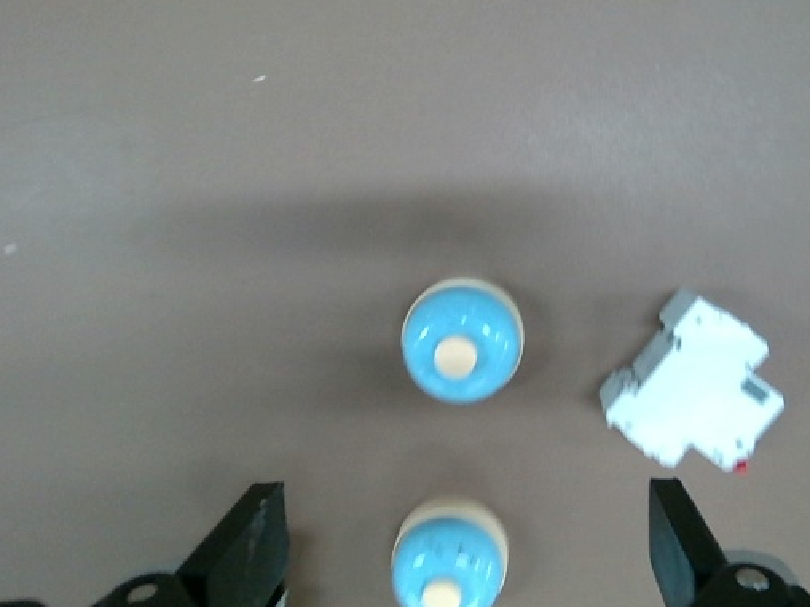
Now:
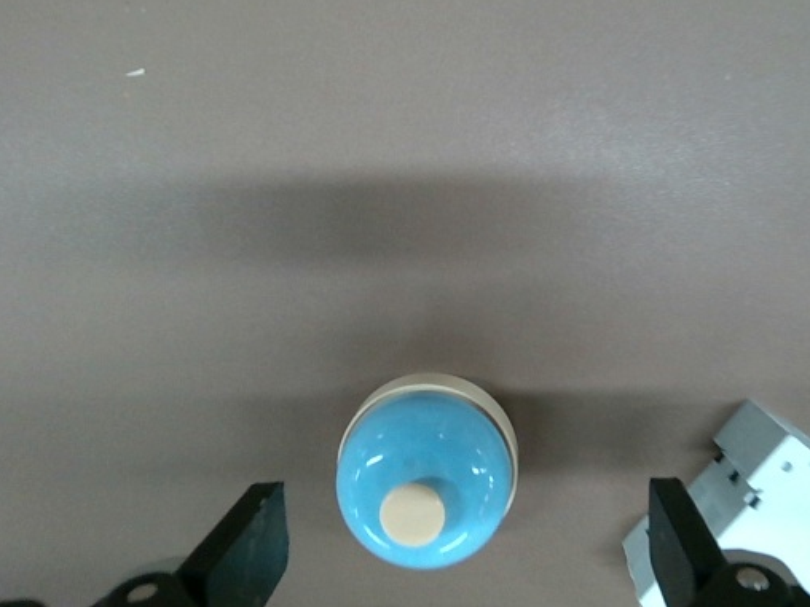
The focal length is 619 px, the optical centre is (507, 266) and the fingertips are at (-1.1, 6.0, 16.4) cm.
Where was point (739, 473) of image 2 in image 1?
[671, 333]
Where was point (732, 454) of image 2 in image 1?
[668, 322]
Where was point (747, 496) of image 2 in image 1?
[673, 343]
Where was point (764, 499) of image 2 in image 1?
[684, 343]
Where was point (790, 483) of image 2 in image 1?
[700, 331]
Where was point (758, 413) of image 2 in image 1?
[687, 294]
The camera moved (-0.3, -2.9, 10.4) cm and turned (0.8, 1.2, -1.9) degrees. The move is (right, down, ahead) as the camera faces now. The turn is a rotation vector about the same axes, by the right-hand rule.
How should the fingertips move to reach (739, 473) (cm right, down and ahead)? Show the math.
Match in image 1: (671, 333)
Lens distortion: small
Without the rotation = (671, 333) rotated by (-0.8, -1.2, 1.9) degrees = (655, 347)
Shift in y = 347 - 473 = -126 px
Pixels from centre = 347 - 266 = 81 px
Depth = (focal length * move down - pixels from centre * move ahead) / shift = (619 * (-2.9) - 81 * 10.4) / (-126) = (-1795.1 - 842.4) / (-126) = -2637.5 / (-126) = 20.9 cm
Right of the camera = (x - centre x) * depth / focal length = (739 - 507) * 20.9 / 619 = 7.8 cm
Down from the camera = (y - centre y) * depth / focal length = (473 - 266) * 20.9 / 619 = 7.0 cm
From the fingertips = (right, down, depth) - fingertips = (7.8, 7.0, 20.9) - (-1.1, 6.0, 16.4) = (8.9, 1.0, 4.5) cm
Between the fingers? no
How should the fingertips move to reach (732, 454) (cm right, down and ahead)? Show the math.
Match in image 1: (668, 322)
Lens distortion: small
Without the rotation = (668, 322) rotated by (-0.8, -1.2, 1.9) degrees = (652, 335)
Shift in y = 335 - 454 = -119 px
Pixels from centre = 335 - 266 = 69 px
Depth = (focal length * move down - pixels from centre * move ahead) / shift = (619 * (-2.9) - 69 * 10.4) / (-119) = (-1795.1 - 717.6) / (-119) = -2512.7 / (-119) = 21.1 cm
Right of the camera = (x - centre x) * depth / focal length = (732 - 507) * 21.1 / 619 = 7.7 cm
Down from the camera = (y - centre y) * depth / focal length = (454 - 266) * 21.1 / 619 = 6.4 cm
From the fingertips = (right, down, depth) - fingertips = (7.7, 6.4, 21.1) - (-1.1, 6.0, 16.4) = (8.8, 0.4, 4.7) cm
Between the fingers? no
